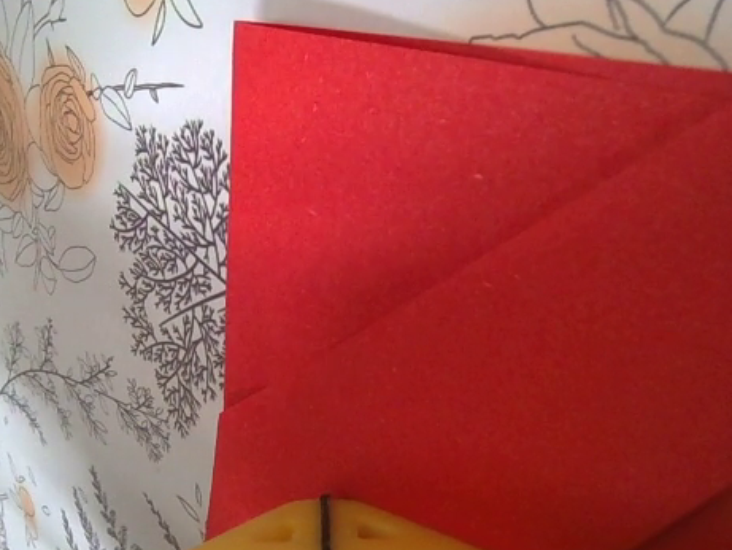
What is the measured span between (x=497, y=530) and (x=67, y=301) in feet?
0.386

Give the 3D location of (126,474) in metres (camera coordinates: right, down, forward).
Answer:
(-0.057, 0.048, 0.142)

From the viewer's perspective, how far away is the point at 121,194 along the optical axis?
4.64 inches

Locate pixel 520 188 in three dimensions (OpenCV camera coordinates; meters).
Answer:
(0.015, -0.009, 0.063)

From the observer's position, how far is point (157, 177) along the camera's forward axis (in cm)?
10.8

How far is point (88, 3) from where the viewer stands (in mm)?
113

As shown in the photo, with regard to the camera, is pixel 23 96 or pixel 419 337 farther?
pixel 23 96

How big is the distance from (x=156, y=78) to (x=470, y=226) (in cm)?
6.4

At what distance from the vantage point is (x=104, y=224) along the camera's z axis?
12.5 cm

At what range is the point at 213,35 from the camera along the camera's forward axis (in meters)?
0.091

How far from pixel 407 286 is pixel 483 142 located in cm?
2.0

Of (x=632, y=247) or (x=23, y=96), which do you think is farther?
(x=23, y=96)

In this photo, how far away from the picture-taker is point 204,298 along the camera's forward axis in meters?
0.106

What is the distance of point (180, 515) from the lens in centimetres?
12.8

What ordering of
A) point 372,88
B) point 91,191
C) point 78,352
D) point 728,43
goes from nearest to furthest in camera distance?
1. point 728,43
2. point 372,88
3. point 91,191
4. point 78,352

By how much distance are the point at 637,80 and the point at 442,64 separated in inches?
0.76

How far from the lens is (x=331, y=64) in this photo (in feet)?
0.243

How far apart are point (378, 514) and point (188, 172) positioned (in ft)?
0.201

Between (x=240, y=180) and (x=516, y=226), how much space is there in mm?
43

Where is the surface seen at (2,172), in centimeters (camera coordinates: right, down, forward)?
(-9.7, -2.7, 15.9)

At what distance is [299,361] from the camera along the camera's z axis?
9.0cm

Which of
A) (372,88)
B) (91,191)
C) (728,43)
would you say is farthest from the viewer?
(91,191)

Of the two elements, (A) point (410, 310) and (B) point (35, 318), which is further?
(B) point (35, 318)
